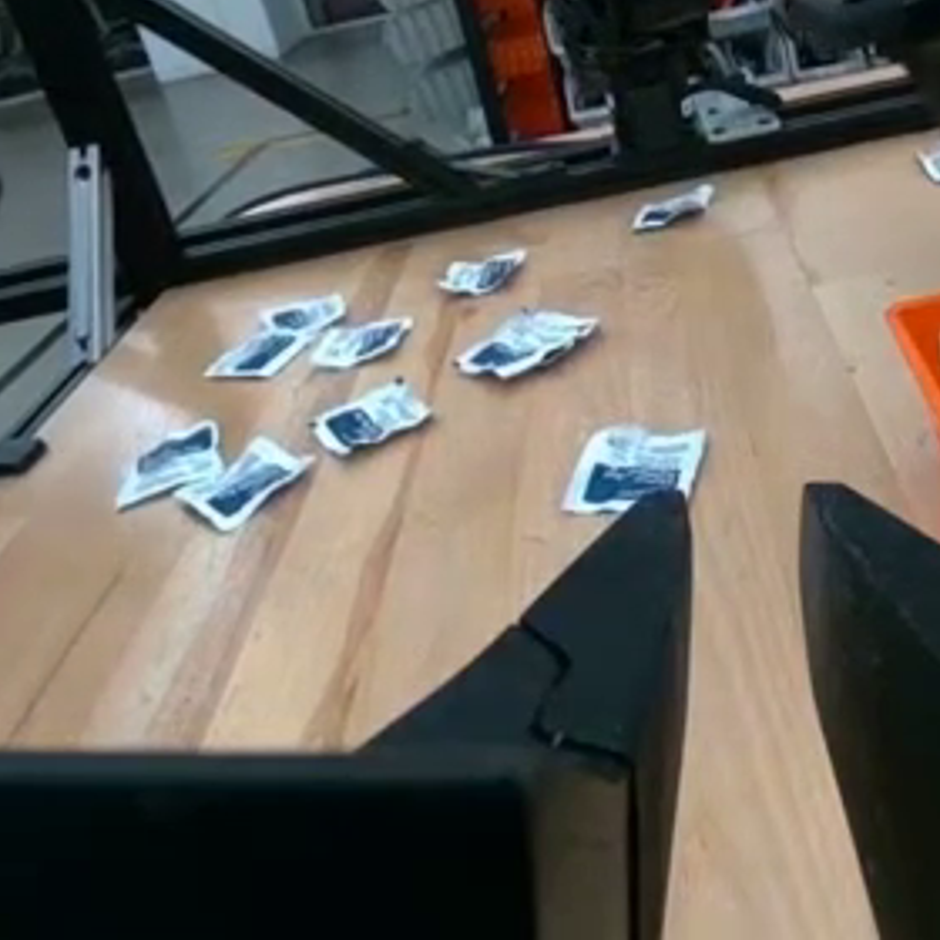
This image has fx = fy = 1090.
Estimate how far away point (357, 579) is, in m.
0.397
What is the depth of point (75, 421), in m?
0.584
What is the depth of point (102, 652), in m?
0.390
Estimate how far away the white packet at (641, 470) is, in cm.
43.2
